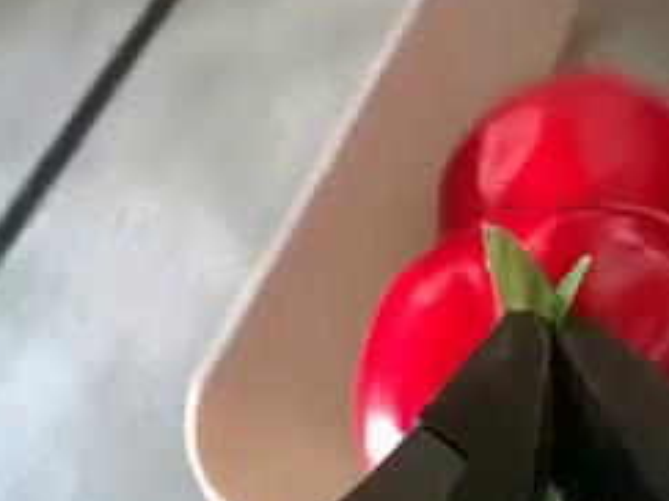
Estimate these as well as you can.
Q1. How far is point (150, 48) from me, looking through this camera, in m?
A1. The camera is 1.782 m from point (150, 48).

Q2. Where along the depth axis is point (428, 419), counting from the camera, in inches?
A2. Maybe 3.0 in.

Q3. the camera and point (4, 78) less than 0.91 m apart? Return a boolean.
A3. false

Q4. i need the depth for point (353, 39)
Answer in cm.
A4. Close to 155.7 cm.

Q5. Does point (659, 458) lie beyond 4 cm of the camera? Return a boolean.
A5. true

